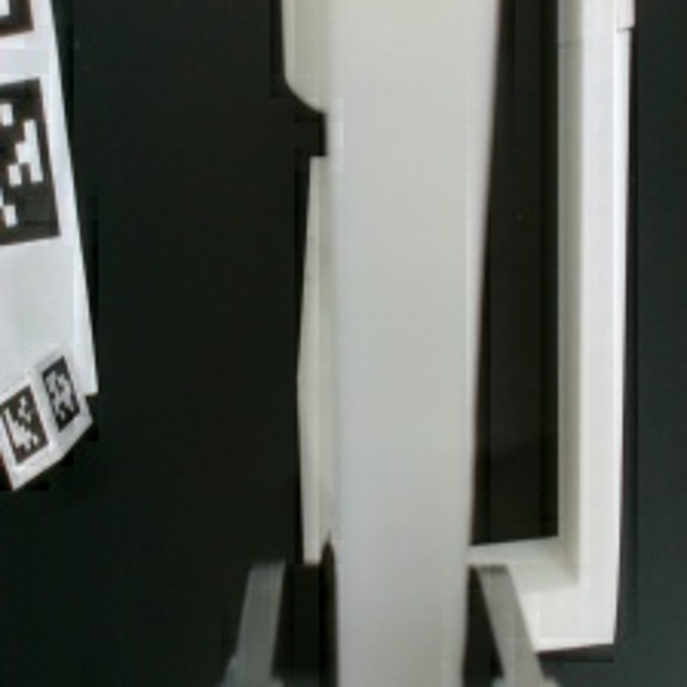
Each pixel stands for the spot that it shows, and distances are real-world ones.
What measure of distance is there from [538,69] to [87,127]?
0.770 feet

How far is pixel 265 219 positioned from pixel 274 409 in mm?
61

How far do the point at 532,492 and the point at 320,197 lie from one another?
0.150 metres

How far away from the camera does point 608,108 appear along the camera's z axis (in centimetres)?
21.4

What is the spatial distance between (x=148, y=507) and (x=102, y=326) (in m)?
0.065

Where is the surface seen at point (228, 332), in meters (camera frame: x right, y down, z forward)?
(-0.067, -0.002, 0.271)

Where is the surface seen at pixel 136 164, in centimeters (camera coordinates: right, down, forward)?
(-11.4, -5.2, 26.1)

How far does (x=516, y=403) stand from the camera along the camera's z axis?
267 mm

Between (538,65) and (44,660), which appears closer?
(538,65)

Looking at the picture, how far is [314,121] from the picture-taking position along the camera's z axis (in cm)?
25.3

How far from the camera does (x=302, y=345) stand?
10.61 inches

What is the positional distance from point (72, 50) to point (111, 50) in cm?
2.1

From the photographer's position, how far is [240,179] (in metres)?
0.258

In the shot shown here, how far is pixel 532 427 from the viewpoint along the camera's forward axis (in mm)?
269

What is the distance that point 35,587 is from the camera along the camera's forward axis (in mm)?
301

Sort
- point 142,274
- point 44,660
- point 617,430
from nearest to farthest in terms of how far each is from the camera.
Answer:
point 617,430 → point 142,274 → point 44,660

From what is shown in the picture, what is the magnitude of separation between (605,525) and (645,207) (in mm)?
94

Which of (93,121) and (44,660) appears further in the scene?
(44,660)

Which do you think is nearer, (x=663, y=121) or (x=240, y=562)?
(x=663, y=121)

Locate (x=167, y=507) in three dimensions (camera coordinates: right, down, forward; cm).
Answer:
(-10.7, 5.7, 28.8)

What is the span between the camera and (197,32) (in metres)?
0.249

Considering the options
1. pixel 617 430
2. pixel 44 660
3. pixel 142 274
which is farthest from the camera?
pixel 44 660

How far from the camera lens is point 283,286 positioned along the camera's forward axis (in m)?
0.265
